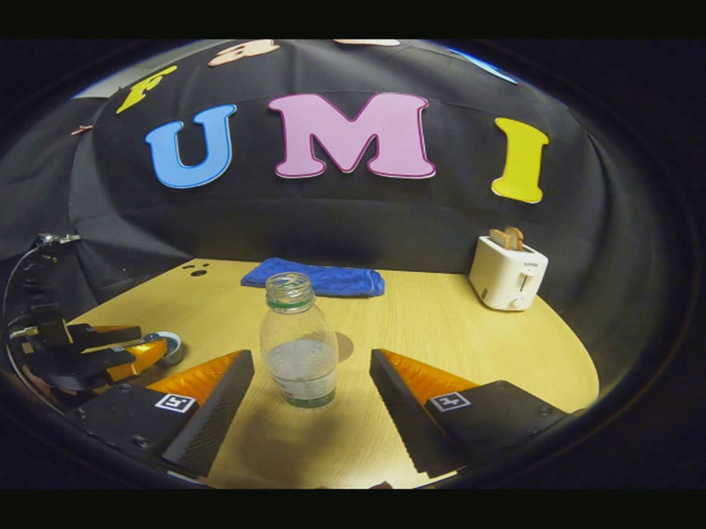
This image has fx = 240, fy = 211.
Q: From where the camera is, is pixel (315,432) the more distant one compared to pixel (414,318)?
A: no
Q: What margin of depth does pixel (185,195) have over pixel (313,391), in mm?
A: ~368 millimeters
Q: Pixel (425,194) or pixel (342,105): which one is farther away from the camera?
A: pixel (425,194)
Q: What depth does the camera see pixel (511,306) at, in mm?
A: ~465 millimeters
